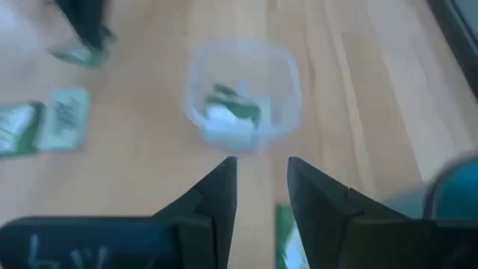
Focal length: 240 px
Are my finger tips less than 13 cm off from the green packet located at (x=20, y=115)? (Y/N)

N

